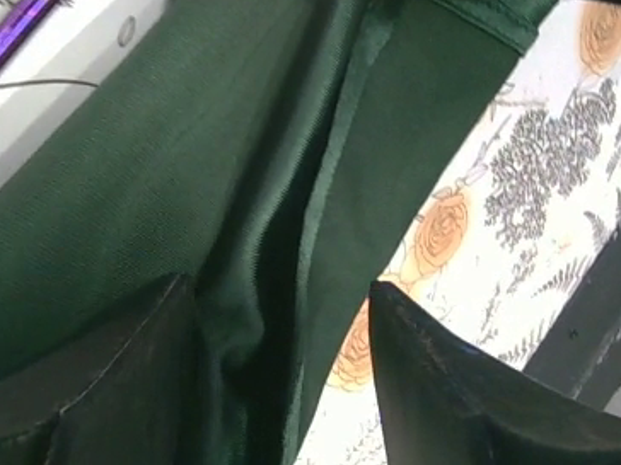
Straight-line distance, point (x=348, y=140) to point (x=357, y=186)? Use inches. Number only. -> 0.5
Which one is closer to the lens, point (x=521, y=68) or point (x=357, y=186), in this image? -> point (x=357, y=186)
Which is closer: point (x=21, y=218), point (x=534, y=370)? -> point (x=21, y=218)
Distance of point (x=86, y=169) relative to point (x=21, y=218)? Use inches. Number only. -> 0.6
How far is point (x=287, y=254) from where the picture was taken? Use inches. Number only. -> 6.2
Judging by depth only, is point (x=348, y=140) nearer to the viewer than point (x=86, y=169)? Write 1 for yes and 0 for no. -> 0
